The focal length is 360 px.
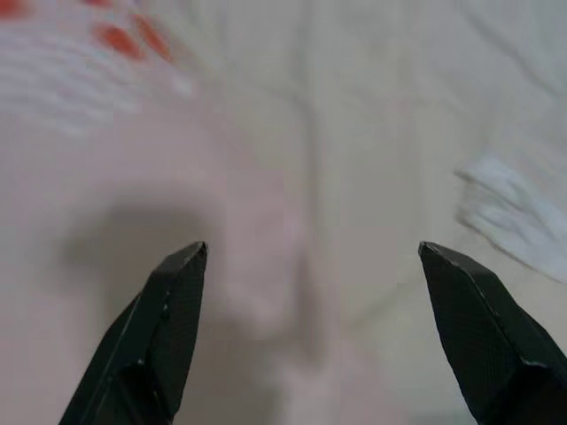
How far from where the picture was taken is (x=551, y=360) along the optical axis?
65mm

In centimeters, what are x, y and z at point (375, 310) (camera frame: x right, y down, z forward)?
(7.0, 7.9, 27.5)

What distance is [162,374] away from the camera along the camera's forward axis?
0.239 ft

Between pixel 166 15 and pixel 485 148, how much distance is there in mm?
332

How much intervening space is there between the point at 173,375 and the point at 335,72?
329 millimetres

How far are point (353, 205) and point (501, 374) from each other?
239 millimetres

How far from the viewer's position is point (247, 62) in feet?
1.157

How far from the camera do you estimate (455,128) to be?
0.332 metres

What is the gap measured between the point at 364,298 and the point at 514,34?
0.321 m

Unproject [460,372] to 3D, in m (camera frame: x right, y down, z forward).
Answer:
(0.043, 0.040, 0.087)

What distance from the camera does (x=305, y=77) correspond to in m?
0.348

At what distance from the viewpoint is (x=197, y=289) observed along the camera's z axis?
0.329ft

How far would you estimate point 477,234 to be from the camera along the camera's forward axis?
30.1 centimetres

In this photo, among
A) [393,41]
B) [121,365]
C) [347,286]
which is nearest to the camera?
[121,365]

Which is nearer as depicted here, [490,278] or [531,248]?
[490,278]

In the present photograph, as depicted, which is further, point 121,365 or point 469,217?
point 469,217

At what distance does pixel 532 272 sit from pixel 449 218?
0.078 metres

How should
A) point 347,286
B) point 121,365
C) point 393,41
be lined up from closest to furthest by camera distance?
point 121,365 < point 347,286 < point 393,41

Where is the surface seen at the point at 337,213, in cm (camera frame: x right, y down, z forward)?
(4.4, 0.6, 30.4)

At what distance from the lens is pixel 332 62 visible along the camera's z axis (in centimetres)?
35.4

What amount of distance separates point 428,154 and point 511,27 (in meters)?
0.187

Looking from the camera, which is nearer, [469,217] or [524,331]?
[524,331]

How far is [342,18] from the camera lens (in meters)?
0.373
